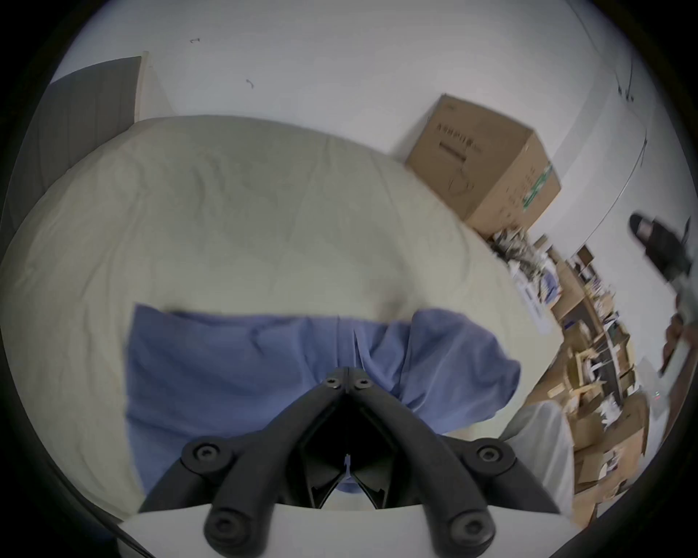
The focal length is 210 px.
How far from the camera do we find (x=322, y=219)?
33.4cm

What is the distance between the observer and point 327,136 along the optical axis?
30.62 inches

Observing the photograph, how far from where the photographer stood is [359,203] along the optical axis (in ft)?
1.41

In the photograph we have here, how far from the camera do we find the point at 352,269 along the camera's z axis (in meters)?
0.29

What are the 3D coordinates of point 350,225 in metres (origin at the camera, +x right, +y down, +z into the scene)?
(0.002, -0.095, 0.355)

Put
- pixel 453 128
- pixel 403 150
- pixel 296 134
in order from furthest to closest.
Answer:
pixel 403 150 → pixel 453 128 → pixel 296 134

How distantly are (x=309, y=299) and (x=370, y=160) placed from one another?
2.347 feet

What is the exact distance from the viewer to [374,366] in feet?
0.62

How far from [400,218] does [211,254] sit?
0.40 m

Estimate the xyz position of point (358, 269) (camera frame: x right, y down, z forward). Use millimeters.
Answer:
(13, -15, 295)

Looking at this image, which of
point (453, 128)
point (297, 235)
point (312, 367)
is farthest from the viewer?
point (453, 128)

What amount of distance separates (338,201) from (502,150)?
706 millimetres

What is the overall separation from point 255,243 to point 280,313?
0.342 ft

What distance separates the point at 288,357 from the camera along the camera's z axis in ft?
0.57

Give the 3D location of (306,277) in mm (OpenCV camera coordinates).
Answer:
(-52, -3, 248)

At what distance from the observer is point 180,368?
12.6cm

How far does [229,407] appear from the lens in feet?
0.41

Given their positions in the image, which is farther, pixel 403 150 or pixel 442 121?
pixel 403 150

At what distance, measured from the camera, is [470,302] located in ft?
1.23

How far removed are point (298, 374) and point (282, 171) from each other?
40.4cm

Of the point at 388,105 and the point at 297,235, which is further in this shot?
the point at 388,105

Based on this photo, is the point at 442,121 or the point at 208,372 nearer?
the point at 208,372

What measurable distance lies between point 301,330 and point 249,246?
129mm
